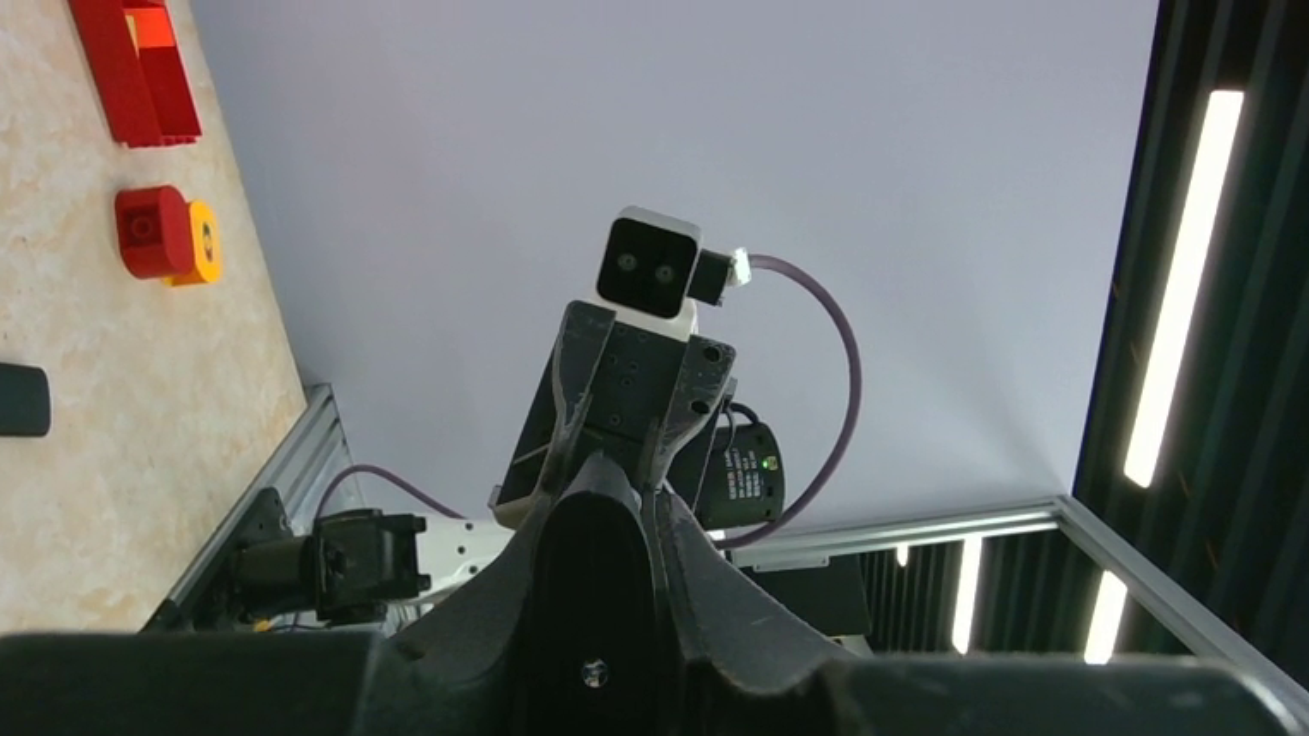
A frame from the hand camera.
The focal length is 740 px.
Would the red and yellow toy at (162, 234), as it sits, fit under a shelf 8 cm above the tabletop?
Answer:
yes
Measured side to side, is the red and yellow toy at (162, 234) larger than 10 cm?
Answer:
no
